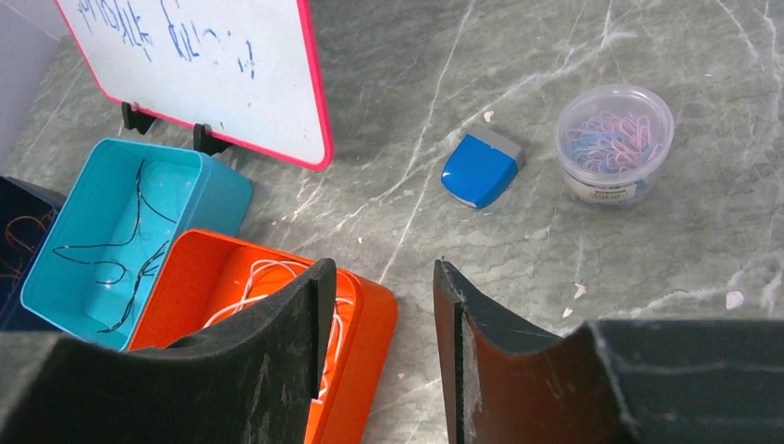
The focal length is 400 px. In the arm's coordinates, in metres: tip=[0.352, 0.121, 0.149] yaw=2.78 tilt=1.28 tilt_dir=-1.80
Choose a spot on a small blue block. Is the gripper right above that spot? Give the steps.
Small blue block: pixel (485, 162)
Spot straight below the gripper: (471, 319)
Error right in the image ≈ 0.022 m
Error up in the image ≈ 0.103 m
Image right, in the arm's axes = (cos(yaw), sin(yaw)) = (cos(2.78), sin(2.78)) = (-0.935, 0.354)
Image up, in the arm's axes = (-sin(yaw), cos(yaw)) = (-0.354, -0.935)
Move = error right * image right + error up * image up = 0.022 * (-0.935, 0.354) + 0.103 * (-0.354, -0.935) = (-0.057, -0.089) m
Goal = tip + move = (0.352, 0.121) + (-0.057, -0.089) = (0.295, 0.032) m
Distance to move = sqrt((-0.057)^2 + (-0.089)^2) = 0.106 m
Lined up (within 0.02 m)? 0.106 >= 0.02, so no
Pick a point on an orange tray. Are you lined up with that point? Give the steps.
Orange tray: pixel (202, 279)
Spot straight below the gripper: (471, 319)
Error right in the image ≈ -0.230 m
Error up in the image ≈ 0.042 m
Image right, in the arm's axes = (cos(yaw), sin(yaw)) = (cos(2.78), sin(2.78)) = (-0.935, 0.354)
Image up, in the arm's axes = (-sin(yaw), cos(yaw)) = (-0.354, -0.935)
Move = error right * image right + error up * image up = -0.230 * (-0.935, 0.354) + 0.042 * (-0.354, -0.935) = (0.200, -0.121) m
Goal = tip + move = (0.352, 0.121) + (0.200, -0.121) = (0.552, 0.000) m
Distance to move = sqrt(0.200^2 + (-0.121)^2) = 0.234 m
Lined up (within 0.02 m)? 0.234 >= 0.02, so no
